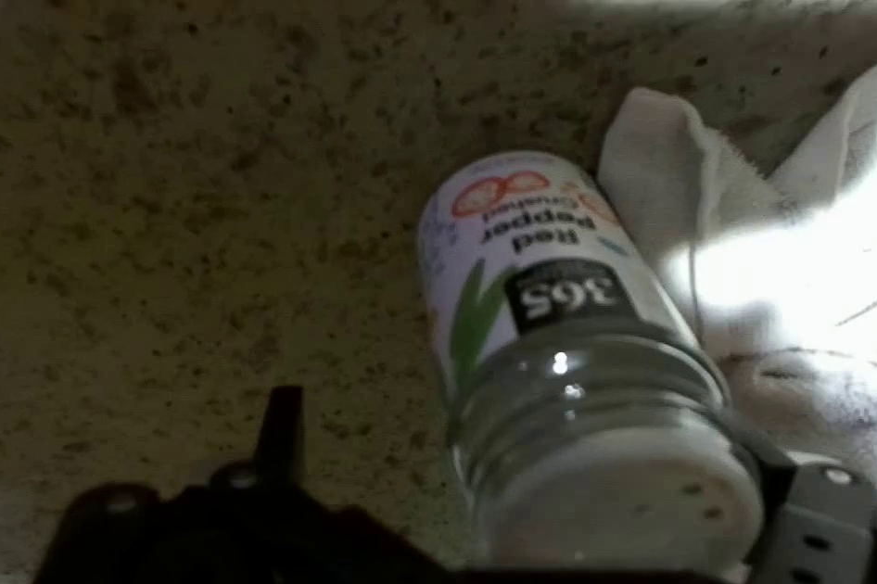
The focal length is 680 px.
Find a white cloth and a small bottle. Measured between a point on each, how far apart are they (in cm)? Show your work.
White cloth: at (794, 253), depth ≈ 18.1 cm
Small bottle: at (609, 485), depth ≈ 10.2 cm
Difference across the image ≈ 9.0 cm
Depth difference = 18.1 - 10.2 = 7.9 cm
Distance = √(difference across the image² + depth difference²) = √(9.0² + 7.9²) = 12.0 cm
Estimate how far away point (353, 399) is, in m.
0.228
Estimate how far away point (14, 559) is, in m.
0.279
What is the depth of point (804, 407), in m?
0.191
